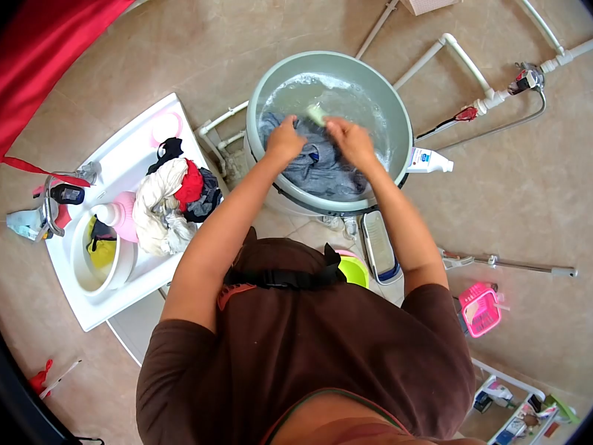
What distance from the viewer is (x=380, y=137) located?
1.874ft

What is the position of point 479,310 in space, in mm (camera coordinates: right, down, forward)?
(982, 499, 869)

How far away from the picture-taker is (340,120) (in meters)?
0.427

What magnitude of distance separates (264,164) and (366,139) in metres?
0.207

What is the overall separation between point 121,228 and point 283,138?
1.715 ft

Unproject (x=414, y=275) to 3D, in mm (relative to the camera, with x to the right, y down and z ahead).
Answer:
(216, 101, 373)

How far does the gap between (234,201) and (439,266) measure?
37.1 centimetres

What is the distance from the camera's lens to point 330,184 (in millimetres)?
538

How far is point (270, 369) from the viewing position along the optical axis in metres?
0.203

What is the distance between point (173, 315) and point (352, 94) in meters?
0.644

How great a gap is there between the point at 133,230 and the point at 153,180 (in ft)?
0.520

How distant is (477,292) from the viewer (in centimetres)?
82.0

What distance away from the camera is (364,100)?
1.845 ft

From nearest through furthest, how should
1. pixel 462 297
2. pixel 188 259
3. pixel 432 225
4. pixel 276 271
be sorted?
pixel 188 259 < pixel 276 271 < pixel 462 297 < pixel 432 225

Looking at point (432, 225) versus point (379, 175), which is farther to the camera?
point (432, 225)

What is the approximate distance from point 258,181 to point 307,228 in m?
1.093

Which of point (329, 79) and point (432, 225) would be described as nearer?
point (329, 79)

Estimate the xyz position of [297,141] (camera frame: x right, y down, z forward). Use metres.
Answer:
(0.001, -0.152, 0.411)

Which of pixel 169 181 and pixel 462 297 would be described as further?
pixel 462 297

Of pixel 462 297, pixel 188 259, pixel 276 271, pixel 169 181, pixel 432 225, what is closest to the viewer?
pixel 188 259

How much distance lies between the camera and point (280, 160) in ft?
1.263

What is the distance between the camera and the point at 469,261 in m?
0.874

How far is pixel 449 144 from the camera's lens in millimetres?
740
